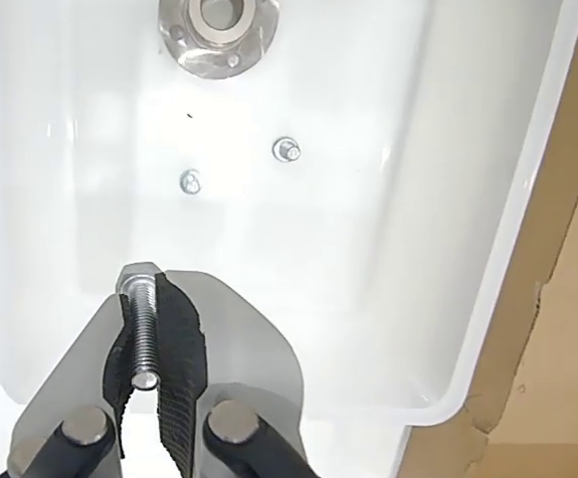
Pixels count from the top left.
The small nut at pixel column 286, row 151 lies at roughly 26.5 cm from the camera.
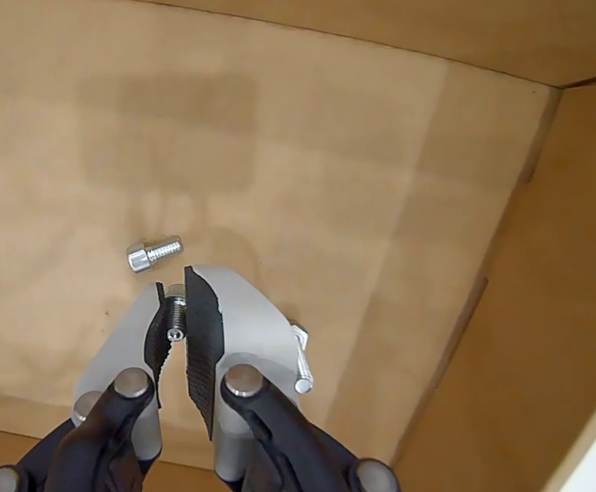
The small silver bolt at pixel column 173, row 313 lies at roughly 11.6 cm from the camera.
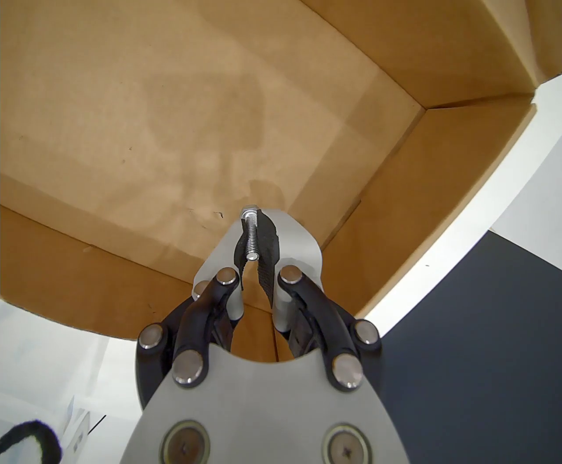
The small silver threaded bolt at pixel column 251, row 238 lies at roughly 12.5 cm from the camera.
